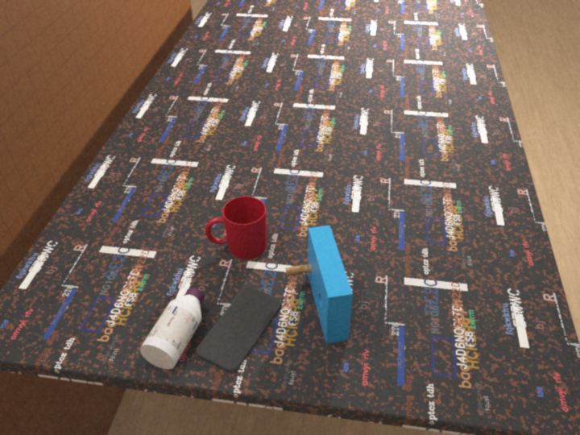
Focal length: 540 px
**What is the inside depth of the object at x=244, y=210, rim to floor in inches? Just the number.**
3

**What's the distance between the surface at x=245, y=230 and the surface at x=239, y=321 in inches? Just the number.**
6

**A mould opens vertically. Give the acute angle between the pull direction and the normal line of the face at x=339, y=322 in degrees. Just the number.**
90

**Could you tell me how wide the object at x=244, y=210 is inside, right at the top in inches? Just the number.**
3

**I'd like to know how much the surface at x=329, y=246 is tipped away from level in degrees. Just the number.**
0

